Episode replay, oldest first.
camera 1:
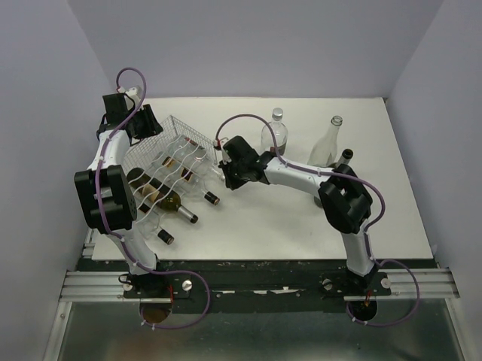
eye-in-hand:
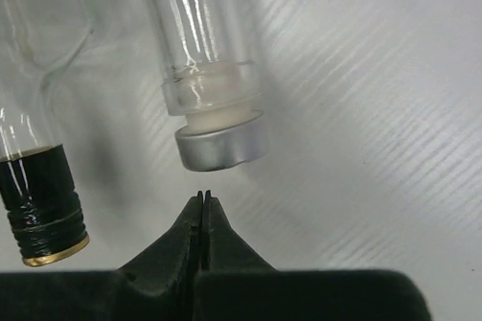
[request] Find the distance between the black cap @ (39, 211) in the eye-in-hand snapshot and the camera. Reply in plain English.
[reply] Close to 6.0 inches.
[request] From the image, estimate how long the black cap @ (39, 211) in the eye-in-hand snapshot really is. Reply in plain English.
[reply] About 1.8 inches, I think.
